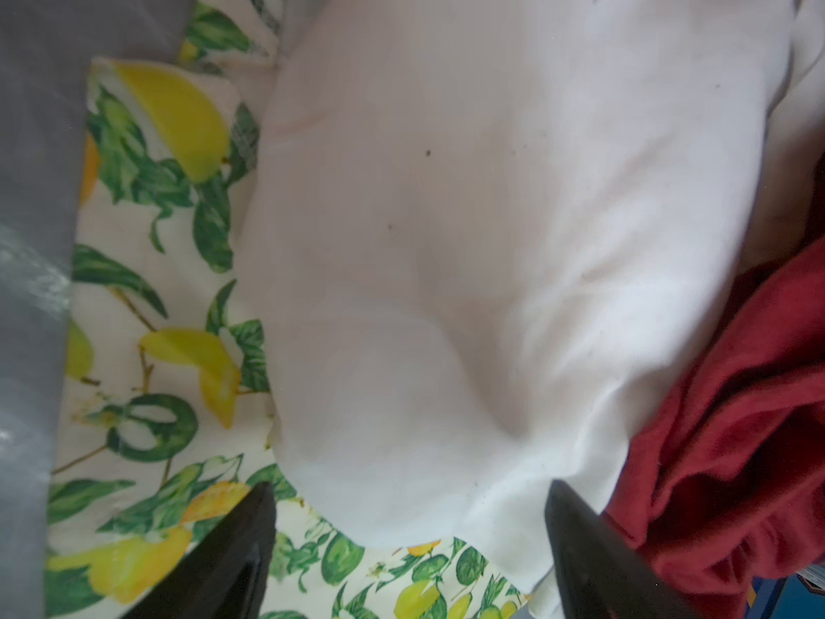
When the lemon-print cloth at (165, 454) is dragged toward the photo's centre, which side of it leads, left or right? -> right
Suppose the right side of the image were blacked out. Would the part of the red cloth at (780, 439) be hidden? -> yes
